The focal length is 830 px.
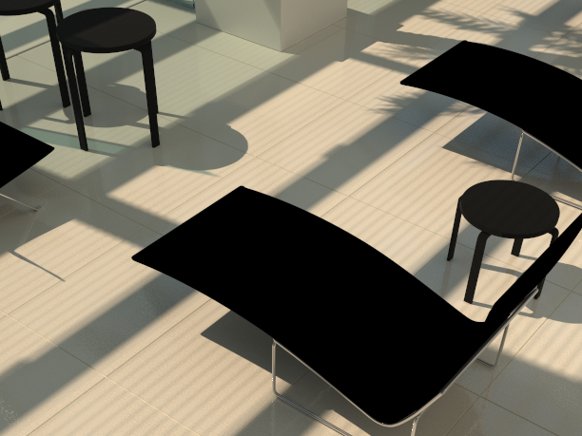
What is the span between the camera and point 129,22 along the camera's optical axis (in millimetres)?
6216

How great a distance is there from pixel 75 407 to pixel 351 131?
3.31 m

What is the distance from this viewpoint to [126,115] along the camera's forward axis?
6.78m

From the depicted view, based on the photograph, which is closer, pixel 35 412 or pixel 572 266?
pixel 35 412

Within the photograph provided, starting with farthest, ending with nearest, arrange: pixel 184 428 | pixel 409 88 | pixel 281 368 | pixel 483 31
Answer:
pixel 483 31
pixel 409 88
pixel 281 368
pixel 184 428

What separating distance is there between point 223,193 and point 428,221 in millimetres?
1412

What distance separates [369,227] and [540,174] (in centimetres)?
144

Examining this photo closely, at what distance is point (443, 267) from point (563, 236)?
175cm

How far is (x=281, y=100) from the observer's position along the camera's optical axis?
703 cm

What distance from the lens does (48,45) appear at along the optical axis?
7.81 m

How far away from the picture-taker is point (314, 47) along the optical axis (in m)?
7.86

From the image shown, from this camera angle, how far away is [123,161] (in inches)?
245

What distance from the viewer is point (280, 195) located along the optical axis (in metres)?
5.88

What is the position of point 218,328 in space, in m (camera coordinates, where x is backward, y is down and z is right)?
(-4.71, 0.62, -0.42)

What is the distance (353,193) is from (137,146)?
167 cm

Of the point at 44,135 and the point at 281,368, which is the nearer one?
the point at 281,368

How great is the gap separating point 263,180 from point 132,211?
95 centimetres

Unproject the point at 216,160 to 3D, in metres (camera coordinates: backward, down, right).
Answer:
(-6.25, -0.40, -0.54)

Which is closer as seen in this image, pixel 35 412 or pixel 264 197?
pixel 35 412

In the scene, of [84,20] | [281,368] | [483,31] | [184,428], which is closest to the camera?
[184,428]

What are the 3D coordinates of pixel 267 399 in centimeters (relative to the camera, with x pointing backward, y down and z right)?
(-425, 93, -12)

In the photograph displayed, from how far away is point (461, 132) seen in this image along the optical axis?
21.8 feet

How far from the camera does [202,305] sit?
193 inches
